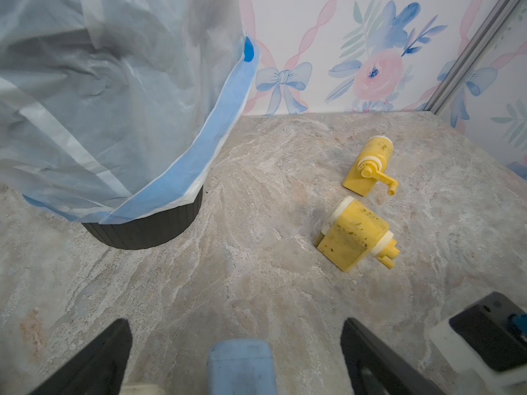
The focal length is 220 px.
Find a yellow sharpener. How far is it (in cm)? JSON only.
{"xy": [354, 233], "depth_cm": 27.2}
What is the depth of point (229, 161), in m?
0.447
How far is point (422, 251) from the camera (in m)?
0.351
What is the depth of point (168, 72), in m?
0.137
